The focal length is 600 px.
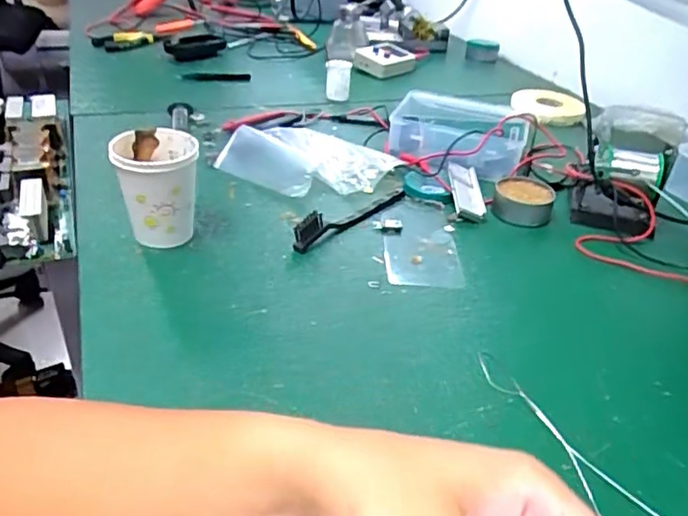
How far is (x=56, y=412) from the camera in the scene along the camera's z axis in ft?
0.981

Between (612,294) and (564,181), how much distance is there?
0.232 metres

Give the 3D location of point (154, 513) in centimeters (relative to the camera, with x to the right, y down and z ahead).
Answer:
(-8.1, 10.9, 25.5)

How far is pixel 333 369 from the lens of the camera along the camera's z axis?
0.444 metres

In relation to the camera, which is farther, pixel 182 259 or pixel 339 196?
pixel 339 196

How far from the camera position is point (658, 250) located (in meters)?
0.619

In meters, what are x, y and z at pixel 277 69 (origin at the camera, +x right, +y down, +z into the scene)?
(-0.114, -0.325, 1.039)

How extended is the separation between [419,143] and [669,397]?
0.418 meters

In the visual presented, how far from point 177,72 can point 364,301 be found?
24.41 inches

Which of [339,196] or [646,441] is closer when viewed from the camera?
[646,441]

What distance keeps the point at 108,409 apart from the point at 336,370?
0.599 ft

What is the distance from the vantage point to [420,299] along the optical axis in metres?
0.515

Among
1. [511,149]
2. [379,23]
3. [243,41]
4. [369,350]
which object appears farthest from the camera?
[379,23]

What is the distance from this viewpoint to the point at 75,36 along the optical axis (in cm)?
113.0

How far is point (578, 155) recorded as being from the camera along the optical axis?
0.798 meters

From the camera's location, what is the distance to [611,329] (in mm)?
498

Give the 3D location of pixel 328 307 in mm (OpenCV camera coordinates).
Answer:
(-12, 41, 494)

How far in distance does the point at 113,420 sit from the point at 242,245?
0.293 m

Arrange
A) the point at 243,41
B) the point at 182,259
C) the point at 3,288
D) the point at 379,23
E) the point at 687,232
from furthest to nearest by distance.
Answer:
the point at 3,288
the point at 379,23
the point at 243,41
the point at 687,232
the point at 182,259

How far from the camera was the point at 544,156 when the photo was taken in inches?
30.07

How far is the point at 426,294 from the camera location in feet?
1.714

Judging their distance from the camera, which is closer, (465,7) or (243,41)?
(243,41)

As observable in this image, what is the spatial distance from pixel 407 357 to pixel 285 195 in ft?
0.882
